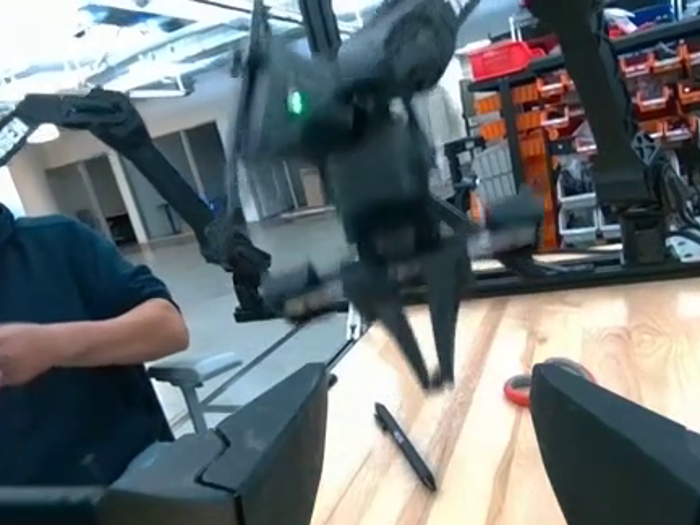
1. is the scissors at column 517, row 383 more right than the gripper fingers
Yes.
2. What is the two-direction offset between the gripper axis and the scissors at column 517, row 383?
Right 0.117 m; down 0.190 m.
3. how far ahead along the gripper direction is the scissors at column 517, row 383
Roughly 0.324 m.
